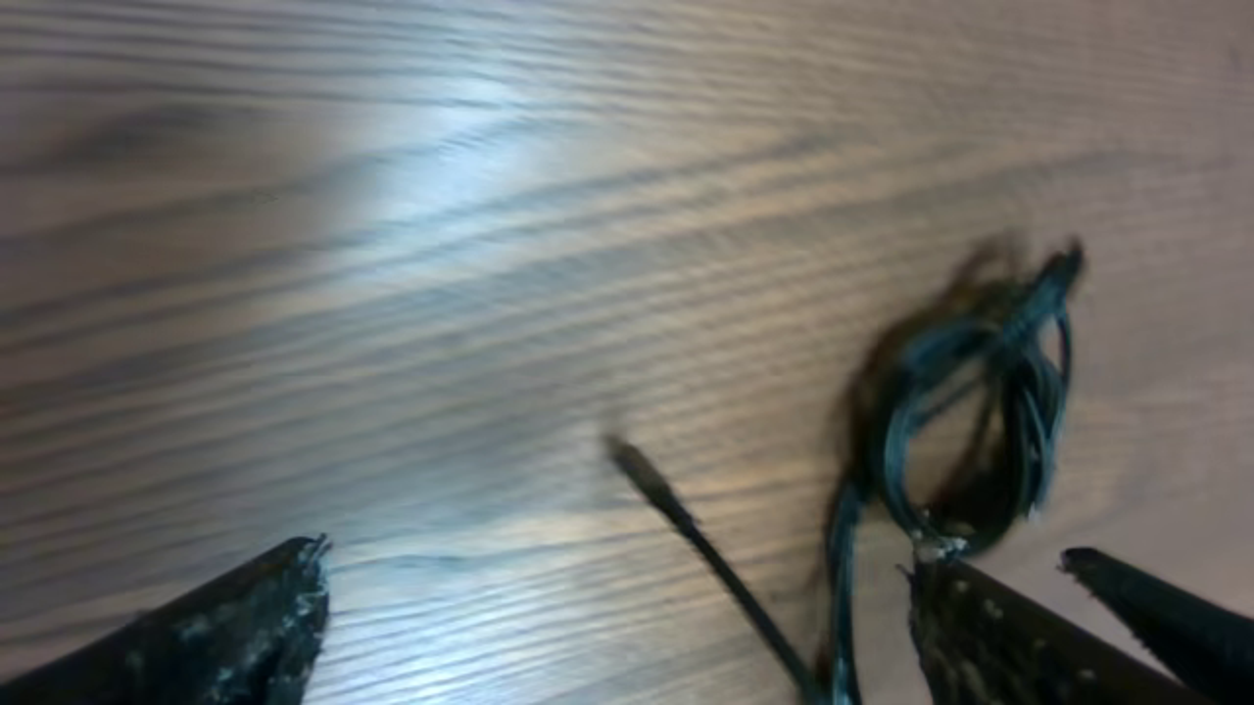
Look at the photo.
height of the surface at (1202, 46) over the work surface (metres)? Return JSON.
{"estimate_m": 0.000}
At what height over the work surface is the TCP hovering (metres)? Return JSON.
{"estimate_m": 0.105}
